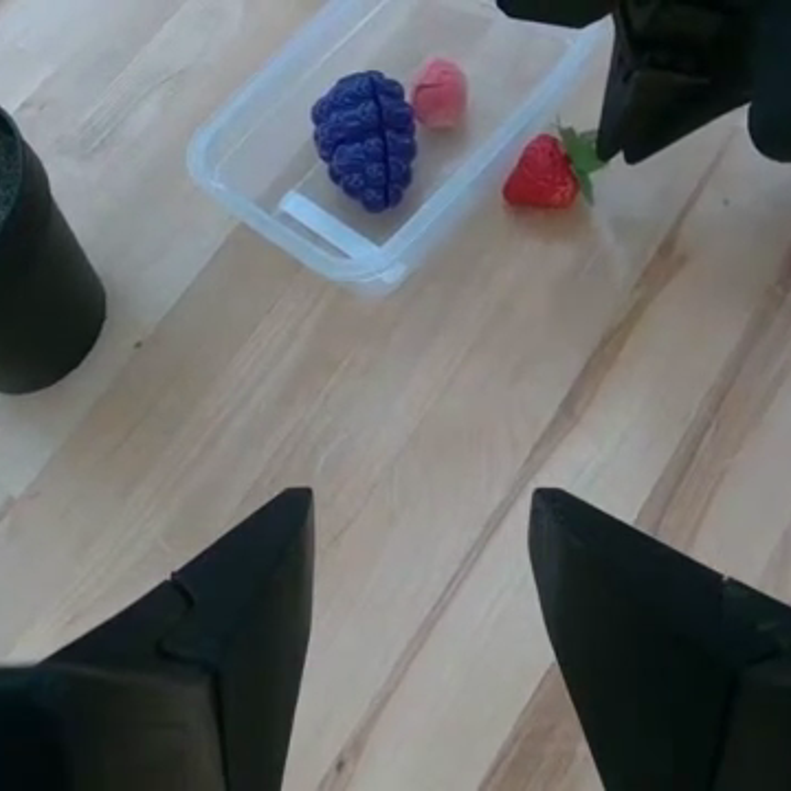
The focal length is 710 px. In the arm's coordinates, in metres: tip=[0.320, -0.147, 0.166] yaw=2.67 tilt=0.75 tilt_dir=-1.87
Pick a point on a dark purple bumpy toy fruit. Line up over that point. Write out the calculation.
Dark purple bumpy toy fruit: pixel (363, 137)
Going straight down, the gripper lands at: (462, 626)
Offset right in the image ≈ -0.032 m
Offset up in the image ≈ 0.207 m
Image right, in the arm's axes = (cos(yaw), sin(yaw)) = (cos(2.67), sin(2.67)) = (-0.891, 0.454)
Image up, in the arm's axes = (-sin(yaw), cos(yaw)) = (-0.454, -0.891)
Move = offset right × image right + offset up × image up = -0.032 × (-0.891, 0.454) + 0.207 × (-0.454, -0.891) = (-0.065, -0.199) m
New position = tip + move = (0.320, -0.147) + (-0.065, -0.199) = (0.255, -0.346) m
Length of the move = √((-0.065)² + (-0.199)²) = 0.209 m
Lined up before the move (within 0.02 m)? 0.209 ≥ 0.02, so no
